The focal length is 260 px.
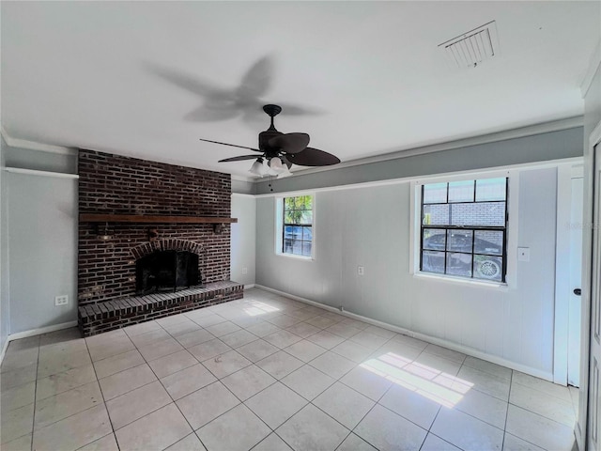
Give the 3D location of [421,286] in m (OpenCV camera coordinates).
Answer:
(1.57, 0.79, 3.34)

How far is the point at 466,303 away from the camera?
9.83 ft

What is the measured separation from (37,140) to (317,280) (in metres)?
4.39

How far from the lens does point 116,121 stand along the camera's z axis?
103 inches

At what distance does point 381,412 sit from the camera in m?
2.08

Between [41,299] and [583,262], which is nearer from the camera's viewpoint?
[583,262]

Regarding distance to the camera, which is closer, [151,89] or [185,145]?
[151,89]

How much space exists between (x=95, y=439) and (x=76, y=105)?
2.63m

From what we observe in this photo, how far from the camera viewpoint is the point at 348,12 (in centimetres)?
124

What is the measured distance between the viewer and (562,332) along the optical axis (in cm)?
245

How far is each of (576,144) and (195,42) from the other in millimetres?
3289

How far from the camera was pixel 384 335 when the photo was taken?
11.3ft

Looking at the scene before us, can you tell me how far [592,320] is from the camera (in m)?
1.61

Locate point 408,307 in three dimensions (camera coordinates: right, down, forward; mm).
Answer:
(1460, 1106, 3449)

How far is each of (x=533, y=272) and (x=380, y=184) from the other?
1.95 metres

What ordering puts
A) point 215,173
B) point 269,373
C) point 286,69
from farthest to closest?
point 215,173 > point 269,373 > point 286,69

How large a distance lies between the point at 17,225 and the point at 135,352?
7.31 ft

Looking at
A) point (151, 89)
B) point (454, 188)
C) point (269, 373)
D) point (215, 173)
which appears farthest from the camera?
point (215, 173)

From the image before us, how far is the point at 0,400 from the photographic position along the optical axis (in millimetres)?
2109

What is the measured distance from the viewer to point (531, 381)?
2.50 metres

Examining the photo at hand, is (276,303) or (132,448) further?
(276,303)

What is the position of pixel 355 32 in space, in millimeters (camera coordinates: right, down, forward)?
(293, -1031, 1368)

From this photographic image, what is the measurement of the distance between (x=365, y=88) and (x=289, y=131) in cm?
103
